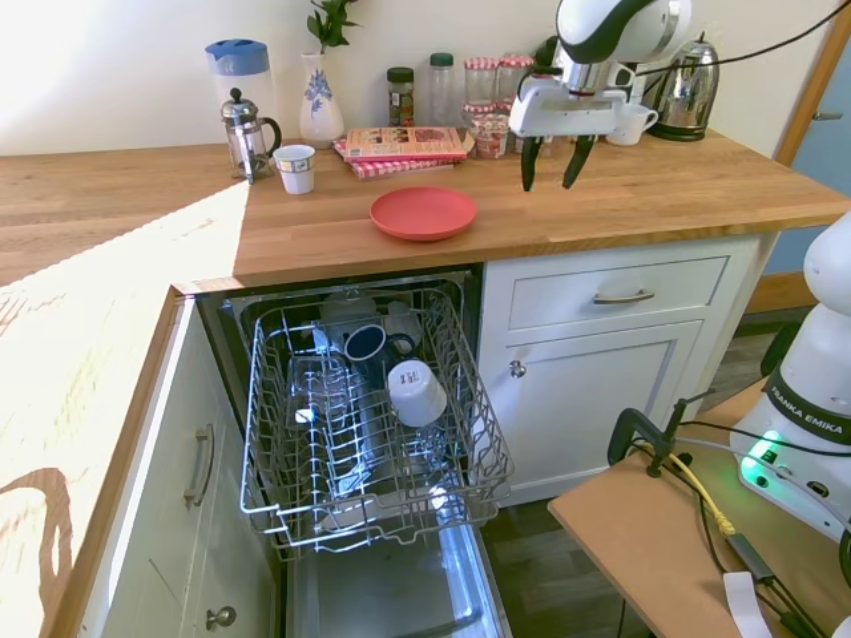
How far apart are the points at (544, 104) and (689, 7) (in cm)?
20.9
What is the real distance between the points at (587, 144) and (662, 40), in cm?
22.3
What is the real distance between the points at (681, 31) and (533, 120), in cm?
21.3
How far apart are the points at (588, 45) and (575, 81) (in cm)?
14.1
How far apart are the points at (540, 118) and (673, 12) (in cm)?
21.1
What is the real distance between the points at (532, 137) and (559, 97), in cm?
6.7
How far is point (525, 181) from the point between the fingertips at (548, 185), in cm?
5.1
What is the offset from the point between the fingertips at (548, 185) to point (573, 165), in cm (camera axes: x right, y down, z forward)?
4.1, -3.2, -0.8
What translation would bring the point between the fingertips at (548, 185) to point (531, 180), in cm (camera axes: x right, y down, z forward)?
-3.7, 0.1, -3.8
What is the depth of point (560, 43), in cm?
65.4
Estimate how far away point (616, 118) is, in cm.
85.1
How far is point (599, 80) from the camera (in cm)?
76.2
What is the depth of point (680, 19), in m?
0.647
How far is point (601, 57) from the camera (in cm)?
63.7
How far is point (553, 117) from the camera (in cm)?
80.1
